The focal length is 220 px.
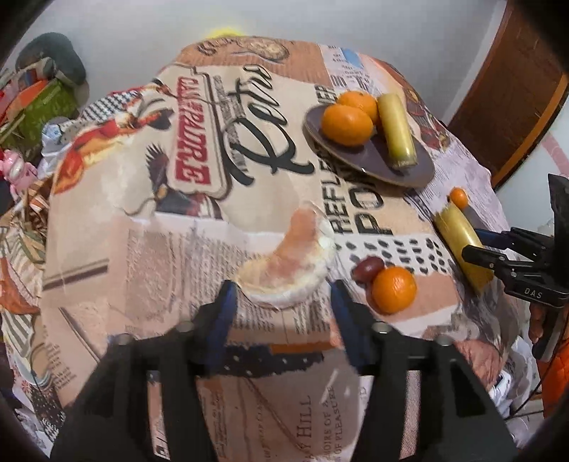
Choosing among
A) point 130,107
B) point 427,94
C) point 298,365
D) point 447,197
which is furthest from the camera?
point 427,94

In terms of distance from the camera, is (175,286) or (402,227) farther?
(402,227)

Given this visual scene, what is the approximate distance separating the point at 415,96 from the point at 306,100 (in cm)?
38.6

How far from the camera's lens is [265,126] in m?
0.246

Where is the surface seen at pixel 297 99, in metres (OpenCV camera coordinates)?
(0.021, -0.214, 0.312)

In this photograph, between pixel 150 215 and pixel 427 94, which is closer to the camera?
pixel 150 215

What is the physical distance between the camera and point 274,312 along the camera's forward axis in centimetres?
14.5

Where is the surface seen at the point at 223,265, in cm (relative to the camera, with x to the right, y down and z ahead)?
(-4.3, 2.4, 15.0)

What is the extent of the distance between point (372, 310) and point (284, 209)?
11.7 cm

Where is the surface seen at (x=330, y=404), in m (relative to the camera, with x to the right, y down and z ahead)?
(0.029, 0.112, 0.107)

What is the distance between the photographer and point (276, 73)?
1.117 ft

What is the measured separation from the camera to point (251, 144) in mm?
231

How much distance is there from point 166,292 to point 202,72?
371mm

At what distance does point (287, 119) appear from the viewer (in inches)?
10.68

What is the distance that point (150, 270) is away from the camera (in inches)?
6.04

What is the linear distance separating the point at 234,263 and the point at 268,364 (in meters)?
0.075

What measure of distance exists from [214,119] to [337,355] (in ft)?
0.962

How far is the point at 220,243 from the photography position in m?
0.161

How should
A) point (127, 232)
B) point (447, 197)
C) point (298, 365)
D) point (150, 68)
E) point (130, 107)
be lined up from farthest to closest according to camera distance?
1. point (150, 68)
2. point (447, 197)
3. point (130, 107)
4. point (127, 232)
5. point (298, 365)

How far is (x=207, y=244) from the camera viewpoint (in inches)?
6.11

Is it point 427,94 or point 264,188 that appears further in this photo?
point 427,94

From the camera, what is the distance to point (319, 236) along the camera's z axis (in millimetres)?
172

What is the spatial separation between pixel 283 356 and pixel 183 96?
1.135ft
